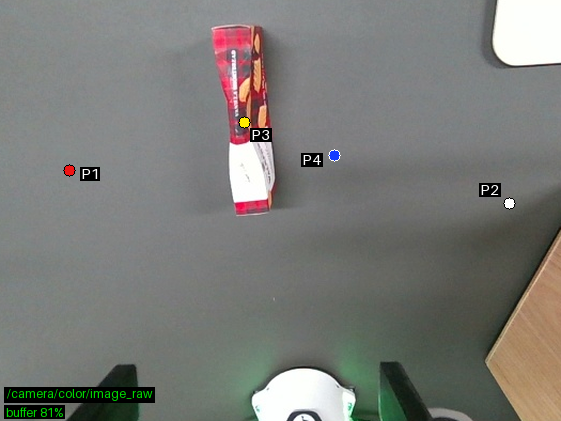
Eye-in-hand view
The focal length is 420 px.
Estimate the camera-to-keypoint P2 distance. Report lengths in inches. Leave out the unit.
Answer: 23.6
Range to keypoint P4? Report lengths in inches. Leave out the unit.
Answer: 22.9
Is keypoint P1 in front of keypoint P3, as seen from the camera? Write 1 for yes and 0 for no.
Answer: 0
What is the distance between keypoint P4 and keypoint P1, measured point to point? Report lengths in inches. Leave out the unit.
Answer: 14.9
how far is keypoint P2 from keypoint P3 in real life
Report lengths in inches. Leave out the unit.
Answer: 16.0
